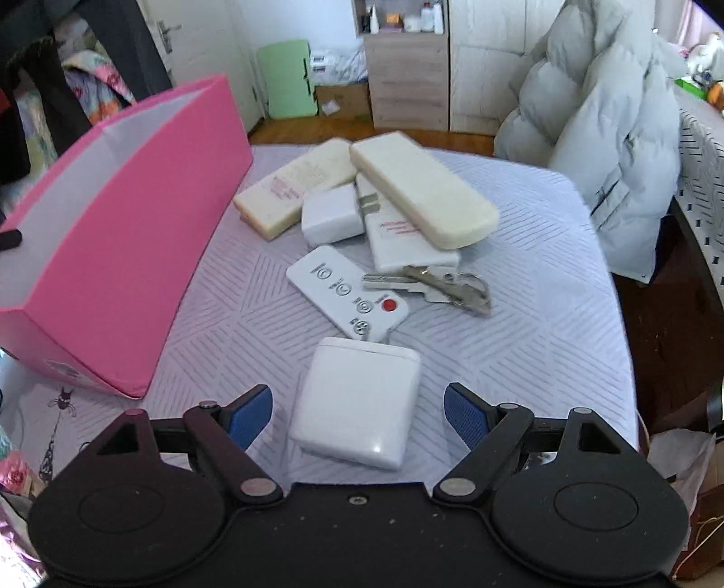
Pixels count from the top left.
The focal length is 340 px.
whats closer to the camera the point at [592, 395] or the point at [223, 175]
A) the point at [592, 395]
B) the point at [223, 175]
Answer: A
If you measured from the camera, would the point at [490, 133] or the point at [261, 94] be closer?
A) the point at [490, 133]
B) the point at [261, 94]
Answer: A
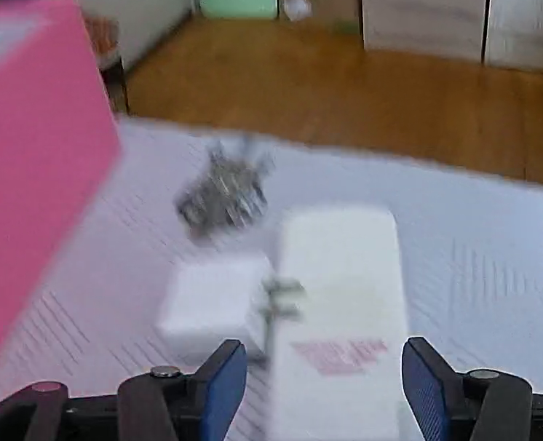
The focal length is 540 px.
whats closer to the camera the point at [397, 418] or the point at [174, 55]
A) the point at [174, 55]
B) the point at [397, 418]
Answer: B
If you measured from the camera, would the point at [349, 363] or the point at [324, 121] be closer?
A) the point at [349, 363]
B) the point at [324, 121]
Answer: A
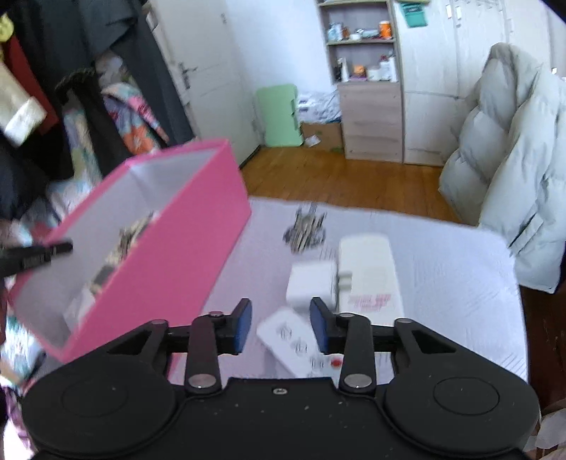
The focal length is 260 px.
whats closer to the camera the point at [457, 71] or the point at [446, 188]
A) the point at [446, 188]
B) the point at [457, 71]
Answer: A
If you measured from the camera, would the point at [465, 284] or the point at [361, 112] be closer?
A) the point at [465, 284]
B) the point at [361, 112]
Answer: A
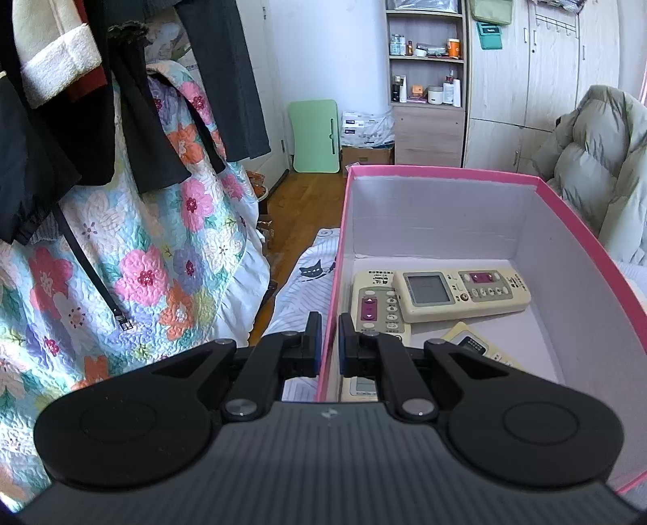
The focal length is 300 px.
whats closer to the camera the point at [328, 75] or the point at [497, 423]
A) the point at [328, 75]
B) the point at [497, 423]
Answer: B
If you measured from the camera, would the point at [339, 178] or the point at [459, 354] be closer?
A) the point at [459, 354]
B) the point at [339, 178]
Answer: A
